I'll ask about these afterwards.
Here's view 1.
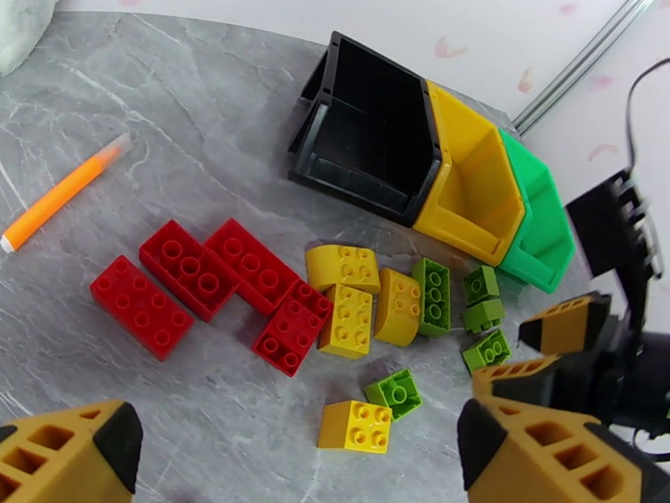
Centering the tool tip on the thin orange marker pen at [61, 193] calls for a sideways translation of 17.2cm to the left.
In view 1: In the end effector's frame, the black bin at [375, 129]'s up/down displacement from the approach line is 0.4cm up.
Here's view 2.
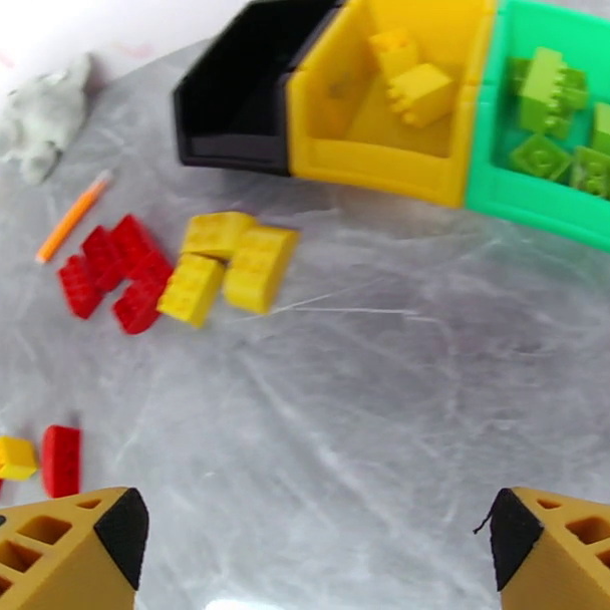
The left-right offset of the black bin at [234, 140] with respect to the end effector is 6.3cm to the left.
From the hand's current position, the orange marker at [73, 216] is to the left.
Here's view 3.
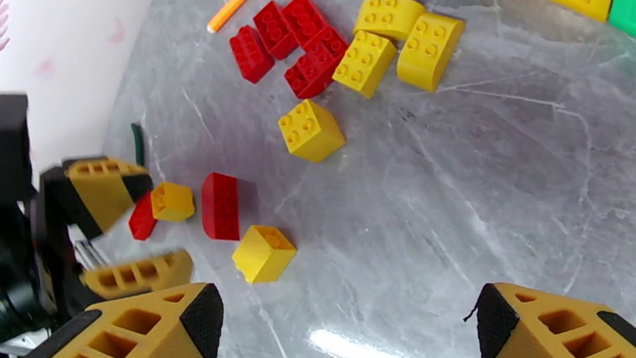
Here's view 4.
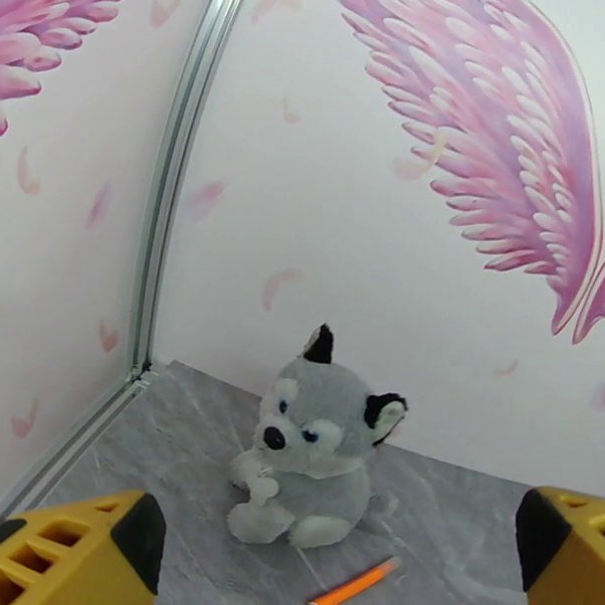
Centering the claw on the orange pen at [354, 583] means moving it 1.2cm to the right and 34.4cm down.
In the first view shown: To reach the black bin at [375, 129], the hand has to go right.
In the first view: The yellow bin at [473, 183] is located 41.0cm from the end effector's fingertips.
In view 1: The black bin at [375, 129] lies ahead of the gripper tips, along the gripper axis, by 37.3cm.
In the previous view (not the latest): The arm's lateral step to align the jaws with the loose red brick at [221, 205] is 11.9cm to the left.
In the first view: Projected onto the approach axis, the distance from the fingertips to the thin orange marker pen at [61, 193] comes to 15.7cm.
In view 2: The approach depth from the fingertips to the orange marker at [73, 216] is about 35.2cm.
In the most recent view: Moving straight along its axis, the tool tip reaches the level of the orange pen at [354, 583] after 14.1cm.
